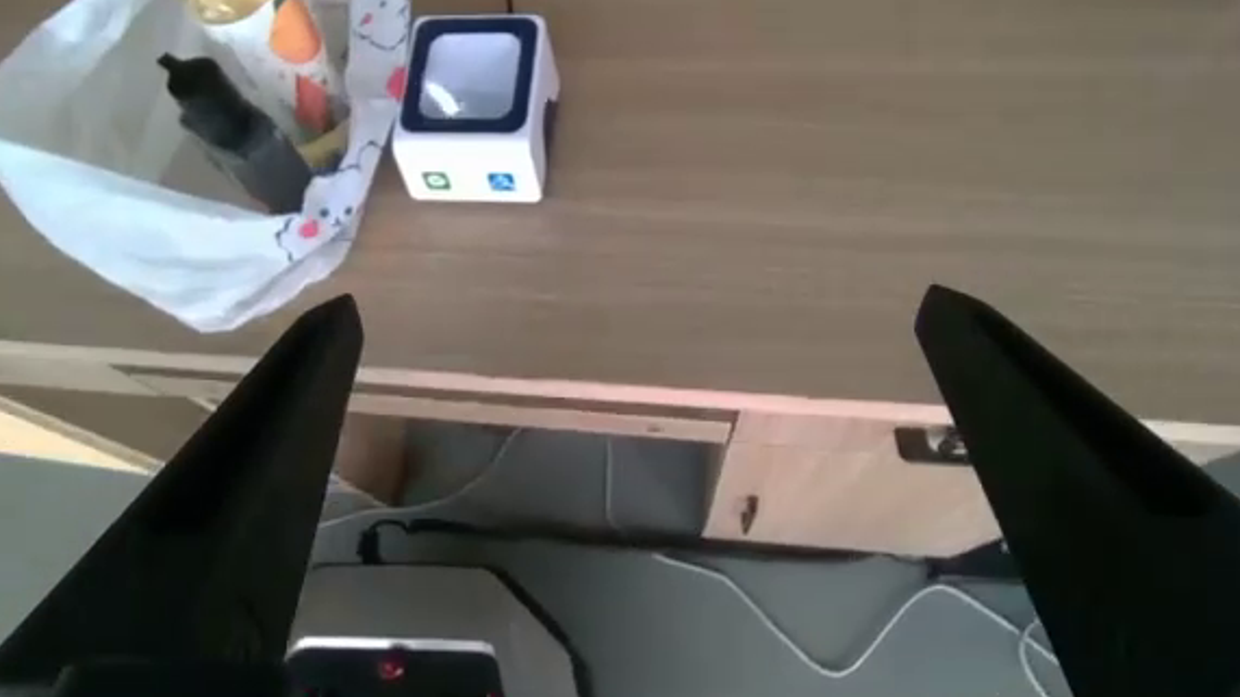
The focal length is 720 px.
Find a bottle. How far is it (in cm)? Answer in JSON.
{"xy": [250, 150], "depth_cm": 41.3}
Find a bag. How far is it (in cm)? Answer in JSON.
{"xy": [68, 127], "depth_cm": 48.3}
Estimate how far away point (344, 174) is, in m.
0.432
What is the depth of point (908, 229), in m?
0.455
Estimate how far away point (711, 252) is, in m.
0.463
